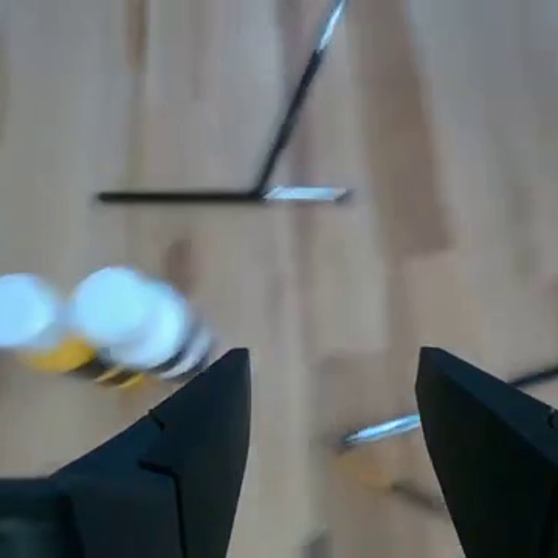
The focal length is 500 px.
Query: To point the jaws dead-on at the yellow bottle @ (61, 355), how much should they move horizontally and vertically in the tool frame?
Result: Left by 100 millimetres; down by 38 millimetres.
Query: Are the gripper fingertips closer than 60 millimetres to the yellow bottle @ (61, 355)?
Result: Nope.
